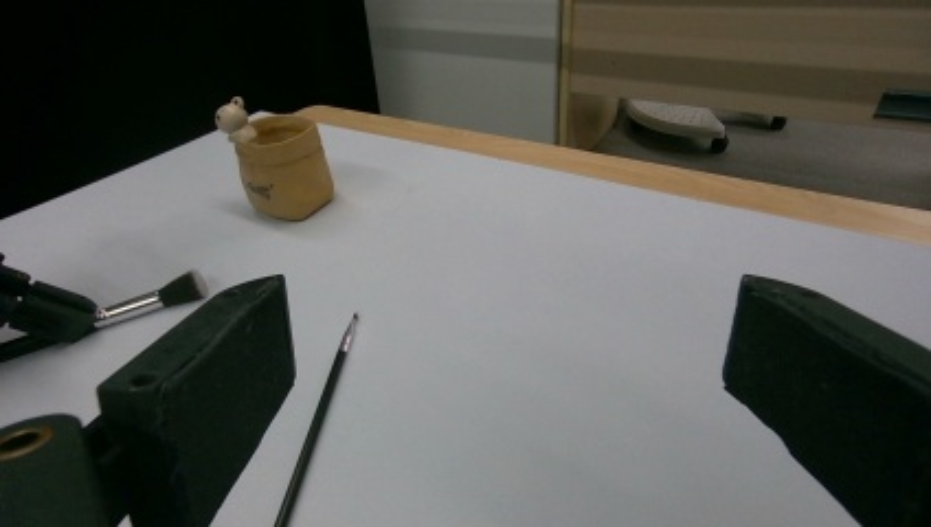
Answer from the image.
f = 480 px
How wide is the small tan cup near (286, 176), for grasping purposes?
Probably around 7.3 cm.
